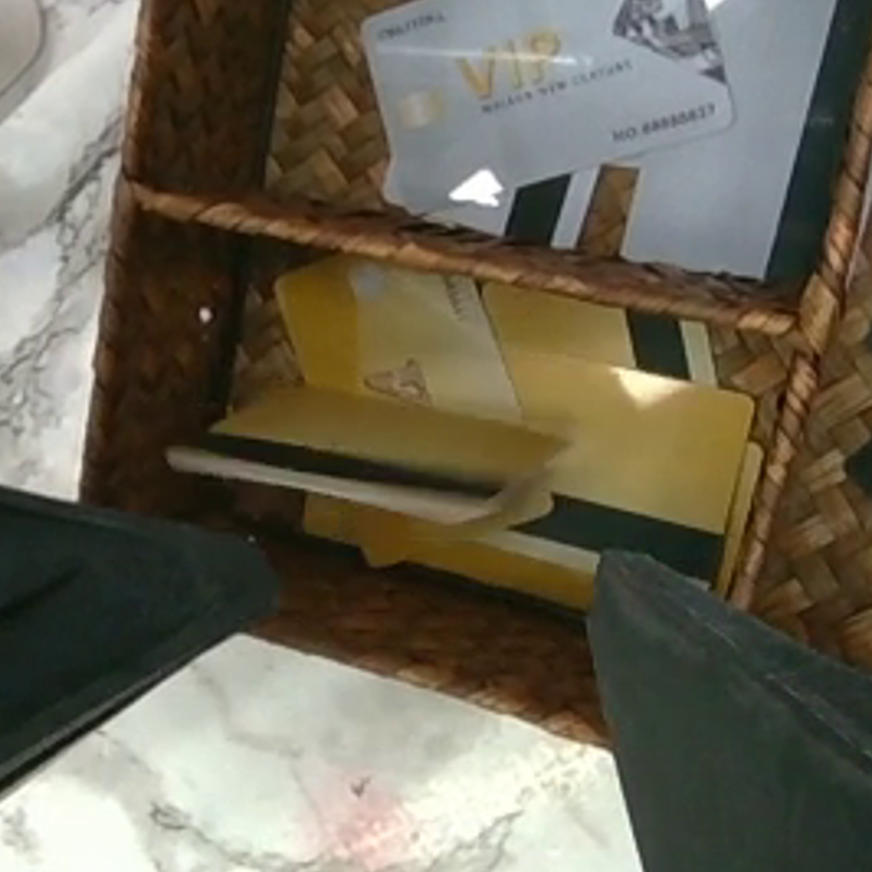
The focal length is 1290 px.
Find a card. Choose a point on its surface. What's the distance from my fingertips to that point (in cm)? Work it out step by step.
Where the fingertips would meet: at (208, 584), depth ~ 14.9 cm
Card: at (575, 60), depth ~ 32.1 cm
Forward = object depth - fingertip depth = 32.1 - 14.9 = 17.2 cm
Right of the fingertips ~ 8.5 cm
Down from the fingertips ~ -10.8 cm
Straight-line distance = sqrt(forward**2 + right**2 + down**2) = sqrt(17.2**2 + 8.5**2 + (-10.8)**2) = 22.0 cm
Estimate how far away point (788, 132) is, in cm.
30.6
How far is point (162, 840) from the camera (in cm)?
41.5
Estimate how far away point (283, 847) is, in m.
0.398
